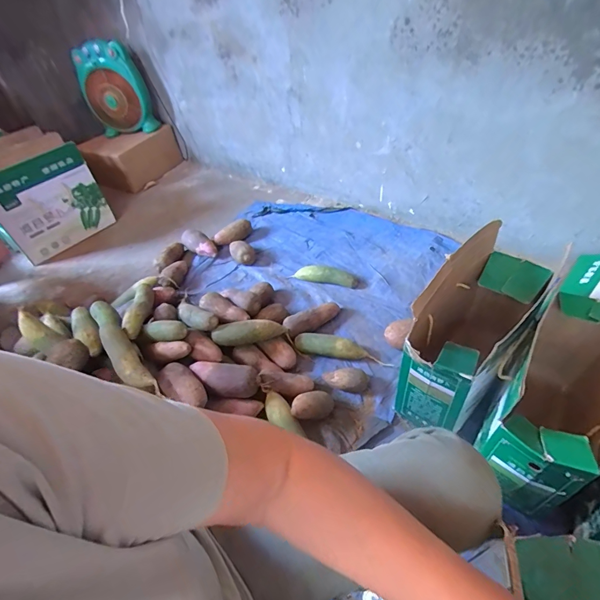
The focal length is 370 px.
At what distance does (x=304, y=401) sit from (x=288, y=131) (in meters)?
1.014

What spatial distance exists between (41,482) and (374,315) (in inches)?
38.85

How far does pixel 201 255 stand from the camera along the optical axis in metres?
1.278

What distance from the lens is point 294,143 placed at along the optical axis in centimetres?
139.4

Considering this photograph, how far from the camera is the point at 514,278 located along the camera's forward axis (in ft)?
2.618

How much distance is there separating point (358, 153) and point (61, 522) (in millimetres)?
1317

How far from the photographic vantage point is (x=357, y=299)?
111.6 cm

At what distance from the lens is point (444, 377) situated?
66.5 centimetres

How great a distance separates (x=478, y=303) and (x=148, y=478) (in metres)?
0.968

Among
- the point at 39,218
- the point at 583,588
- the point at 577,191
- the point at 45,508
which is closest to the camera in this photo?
the point at 45,508

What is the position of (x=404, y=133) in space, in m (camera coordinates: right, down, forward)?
(0.324, -0.513, 1.129)

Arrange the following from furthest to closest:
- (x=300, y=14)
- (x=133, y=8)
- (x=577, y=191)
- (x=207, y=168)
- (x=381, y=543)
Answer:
(x=207, y=168) → (x=133, y=8) → (x=300, y=14) → (x=577, y=191) → (x=381, y=543)

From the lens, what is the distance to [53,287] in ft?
3.946

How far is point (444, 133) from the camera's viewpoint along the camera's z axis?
1.062 meters

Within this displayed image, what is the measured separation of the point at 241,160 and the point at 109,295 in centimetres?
81.1

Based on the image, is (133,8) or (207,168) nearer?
(133,8)

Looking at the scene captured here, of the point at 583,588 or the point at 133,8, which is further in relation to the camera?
the point at 133,8

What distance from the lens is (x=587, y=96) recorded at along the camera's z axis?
0.830 m

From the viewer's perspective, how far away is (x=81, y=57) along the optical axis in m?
1.368

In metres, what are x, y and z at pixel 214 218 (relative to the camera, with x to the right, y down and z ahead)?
(-0.365, -0.346, 1.556)

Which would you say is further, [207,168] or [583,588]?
[207,168]

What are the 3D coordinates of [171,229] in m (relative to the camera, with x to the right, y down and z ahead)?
(-0.539, -0.296, 1.532)

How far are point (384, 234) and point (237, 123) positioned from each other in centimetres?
75.5
